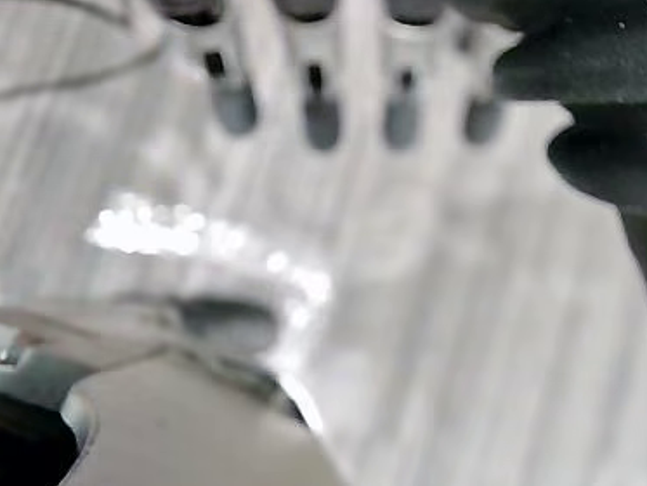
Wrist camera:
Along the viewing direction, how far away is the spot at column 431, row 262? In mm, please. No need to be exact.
About 623 mm

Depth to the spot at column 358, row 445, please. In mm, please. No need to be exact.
About 601 mm

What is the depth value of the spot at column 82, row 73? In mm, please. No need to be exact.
About 593 mm

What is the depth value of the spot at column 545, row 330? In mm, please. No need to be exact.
About 633 mm

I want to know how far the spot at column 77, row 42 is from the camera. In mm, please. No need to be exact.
About 592 mm

